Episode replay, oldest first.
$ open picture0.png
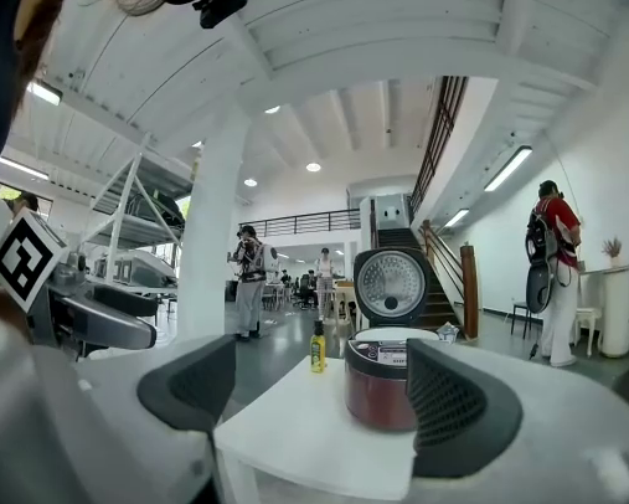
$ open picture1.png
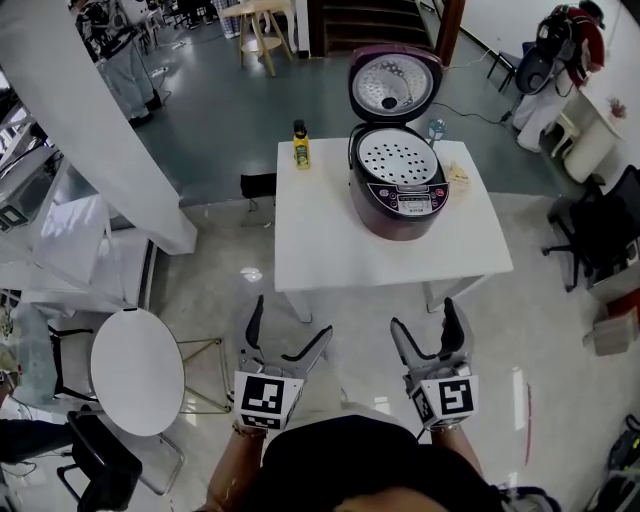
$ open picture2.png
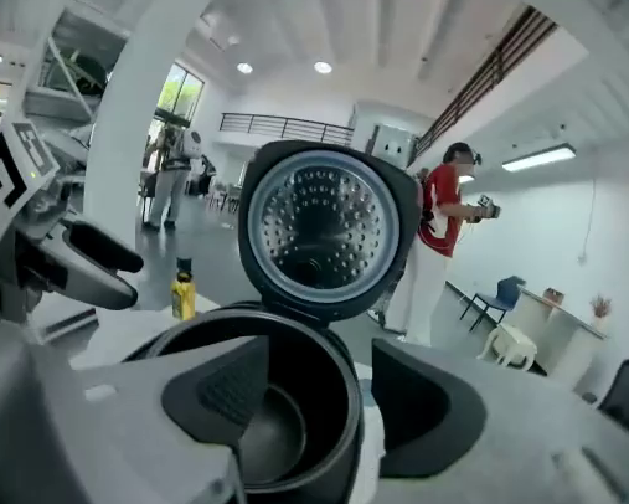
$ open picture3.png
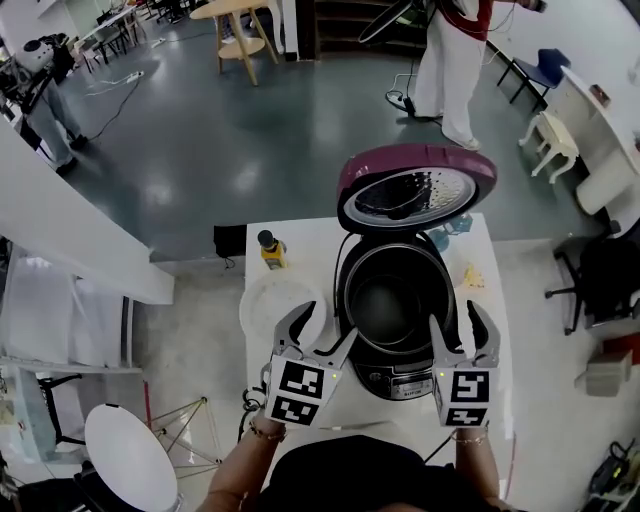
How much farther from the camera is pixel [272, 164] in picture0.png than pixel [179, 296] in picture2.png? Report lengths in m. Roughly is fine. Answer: 6.3
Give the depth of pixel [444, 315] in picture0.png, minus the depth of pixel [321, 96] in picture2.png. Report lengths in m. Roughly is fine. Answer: -2.3
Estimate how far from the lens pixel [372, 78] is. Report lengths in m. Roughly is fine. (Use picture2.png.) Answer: 4.2
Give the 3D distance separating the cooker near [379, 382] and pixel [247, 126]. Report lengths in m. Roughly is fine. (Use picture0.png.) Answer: 2.0
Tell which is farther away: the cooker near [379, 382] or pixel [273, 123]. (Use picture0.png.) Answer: pixel [273, 123]
